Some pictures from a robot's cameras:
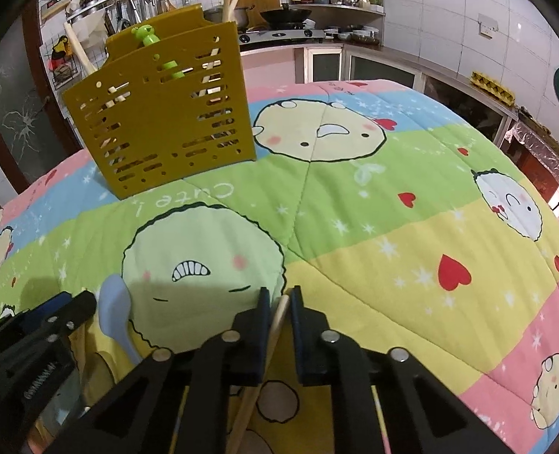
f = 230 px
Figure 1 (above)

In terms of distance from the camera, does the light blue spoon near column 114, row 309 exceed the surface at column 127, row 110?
no

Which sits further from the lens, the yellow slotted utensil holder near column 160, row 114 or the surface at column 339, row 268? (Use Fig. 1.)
the yellow slotted utensil holder near column 160, row 114

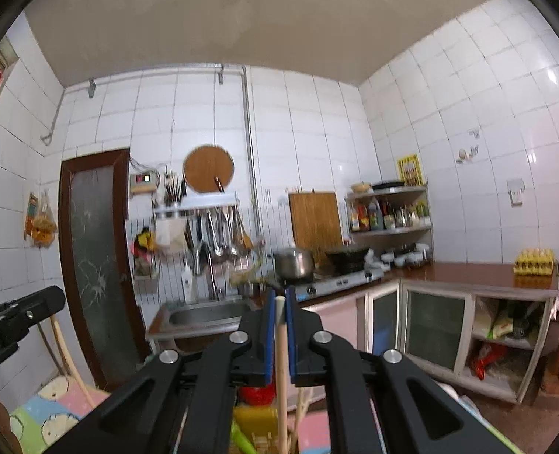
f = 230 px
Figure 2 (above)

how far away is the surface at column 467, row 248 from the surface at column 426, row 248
0.359 m

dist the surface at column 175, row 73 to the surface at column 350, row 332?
2.392 m

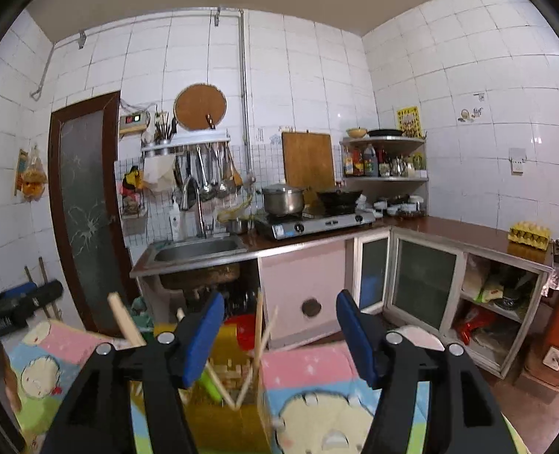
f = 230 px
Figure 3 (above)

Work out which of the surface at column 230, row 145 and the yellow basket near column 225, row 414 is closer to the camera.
the yellow basket near column 225, row 414

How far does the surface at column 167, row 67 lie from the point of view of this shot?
1.193 m

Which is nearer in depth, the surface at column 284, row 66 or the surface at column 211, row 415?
the surface at column 211, row 415

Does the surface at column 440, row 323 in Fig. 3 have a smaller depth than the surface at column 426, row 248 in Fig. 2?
yes

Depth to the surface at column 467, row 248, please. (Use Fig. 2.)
1.297 m

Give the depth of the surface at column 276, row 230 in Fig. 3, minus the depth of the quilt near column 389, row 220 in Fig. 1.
1.009 m

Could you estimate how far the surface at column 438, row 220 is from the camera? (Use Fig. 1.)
0.135 m

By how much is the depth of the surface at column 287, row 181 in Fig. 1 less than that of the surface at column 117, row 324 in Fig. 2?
1.041 m

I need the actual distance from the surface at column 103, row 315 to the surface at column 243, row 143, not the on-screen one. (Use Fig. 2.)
1.683 m

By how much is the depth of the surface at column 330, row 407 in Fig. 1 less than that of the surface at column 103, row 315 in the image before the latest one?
1.108 m

